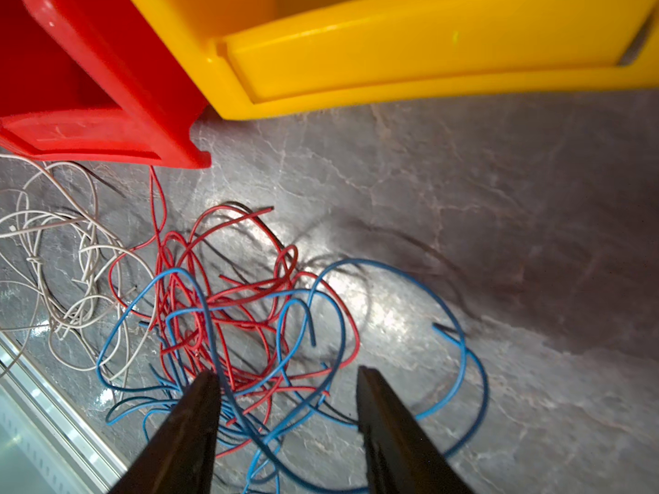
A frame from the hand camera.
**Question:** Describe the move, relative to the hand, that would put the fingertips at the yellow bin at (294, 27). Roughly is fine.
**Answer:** right by 0 inches, then up by 4 inches, then forward by 1 inch

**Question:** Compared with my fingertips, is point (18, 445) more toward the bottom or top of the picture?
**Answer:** bottom

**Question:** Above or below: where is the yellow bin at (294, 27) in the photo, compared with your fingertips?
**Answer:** above

